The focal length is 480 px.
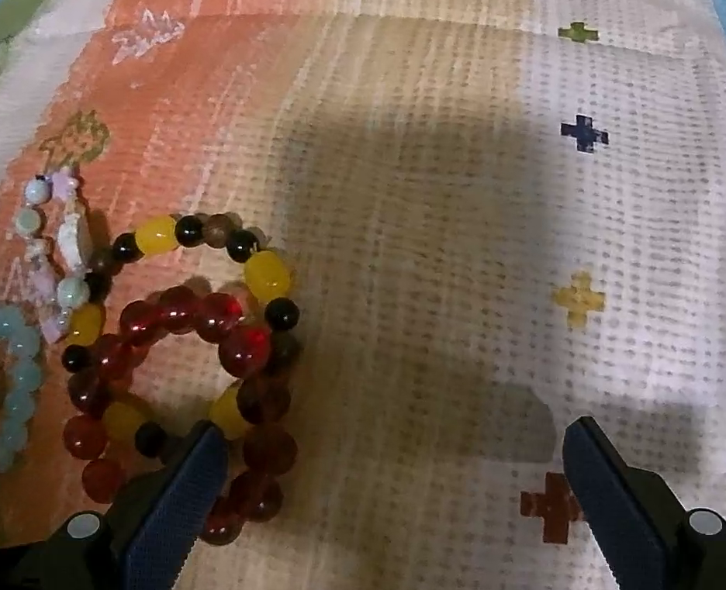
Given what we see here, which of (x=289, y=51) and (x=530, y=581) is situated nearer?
(x=530, y=581)

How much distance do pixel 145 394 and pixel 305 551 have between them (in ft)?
0.211

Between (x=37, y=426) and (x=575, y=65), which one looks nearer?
(x=37, y=426)

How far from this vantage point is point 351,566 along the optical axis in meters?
0.107

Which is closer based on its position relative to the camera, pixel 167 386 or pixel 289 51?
pixel 167 386

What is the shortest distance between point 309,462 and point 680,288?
11.7 cm

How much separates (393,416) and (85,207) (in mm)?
132

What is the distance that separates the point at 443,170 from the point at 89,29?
0.690ft

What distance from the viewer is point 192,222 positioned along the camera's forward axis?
0.137m

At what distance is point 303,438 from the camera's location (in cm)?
12.0

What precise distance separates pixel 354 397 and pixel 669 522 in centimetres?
8.2

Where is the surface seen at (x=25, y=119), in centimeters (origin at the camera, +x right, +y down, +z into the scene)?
(-16.7, -8.6, 17.9)

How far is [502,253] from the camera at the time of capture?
13.1 cm

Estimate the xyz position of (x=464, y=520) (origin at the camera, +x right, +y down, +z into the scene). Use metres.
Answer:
(0.025, 0.056, 0.108)

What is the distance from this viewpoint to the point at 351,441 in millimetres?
119

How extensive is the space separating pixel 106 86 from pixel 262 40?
7.4 cm

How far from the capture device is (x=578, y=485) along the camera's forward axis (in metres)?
0.095

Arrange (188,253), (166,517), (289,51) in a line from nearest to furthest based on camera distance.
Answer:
(166,517) → (188,253) → (289,51)

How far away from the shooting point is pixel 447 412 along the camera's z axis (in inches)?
4.65

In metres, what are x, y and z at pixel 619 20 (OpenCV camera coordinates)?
(0.106, -0.118, 0.156)

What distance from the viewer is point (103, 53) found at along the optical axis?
0.609 ft

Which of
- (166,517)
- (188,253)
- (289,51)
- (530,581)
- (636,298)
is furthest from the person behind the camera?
(289,51)

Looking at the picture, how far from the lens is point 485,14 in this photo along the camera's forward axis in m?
0.164
